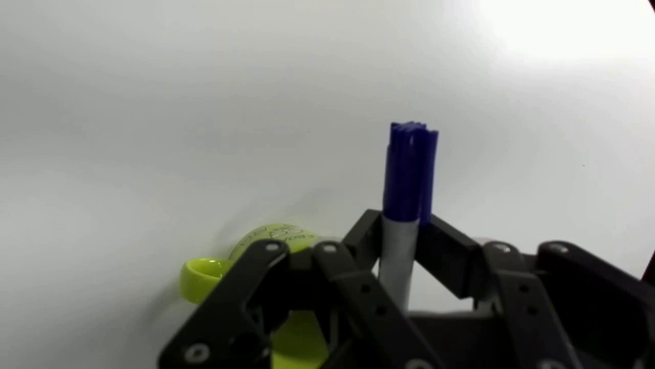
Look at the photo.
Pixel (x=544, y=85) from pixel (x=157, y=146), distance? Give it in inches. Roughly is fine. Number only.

16

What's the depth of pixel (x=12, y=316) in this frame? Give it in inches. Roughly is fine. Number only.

10

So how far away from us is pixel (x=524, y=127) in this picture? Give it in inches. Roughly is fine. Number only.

17

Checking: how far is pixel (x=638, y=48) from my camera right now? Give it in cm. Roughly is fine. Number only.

50

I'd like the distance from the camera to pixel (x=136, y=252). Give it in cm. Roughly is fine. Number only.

27

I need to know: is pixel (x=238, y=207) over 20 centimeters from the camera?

Yep

